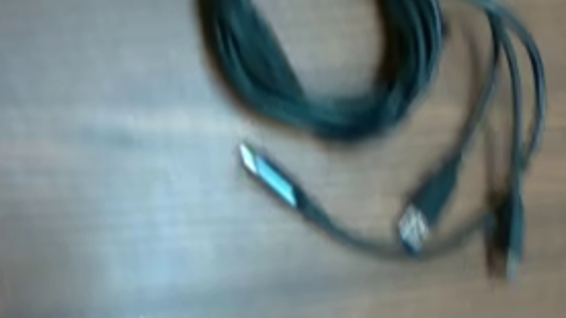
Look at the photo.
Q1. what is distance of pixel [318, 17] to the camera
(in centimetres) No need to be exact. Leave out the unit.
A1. 30

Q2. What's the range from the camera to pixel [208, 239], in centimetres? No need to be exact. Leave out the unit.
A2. 28

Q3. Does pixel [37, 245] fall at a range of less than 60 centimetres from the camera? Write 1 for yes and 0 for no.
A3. 1

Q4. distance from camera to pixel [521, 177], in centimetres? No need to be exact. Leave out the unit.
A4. 32

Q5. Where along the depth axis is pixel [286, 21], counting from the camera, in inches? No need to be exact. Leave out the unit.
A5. 12

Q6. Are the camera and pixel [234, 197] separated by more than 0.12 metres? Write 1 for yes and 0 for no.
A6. 1

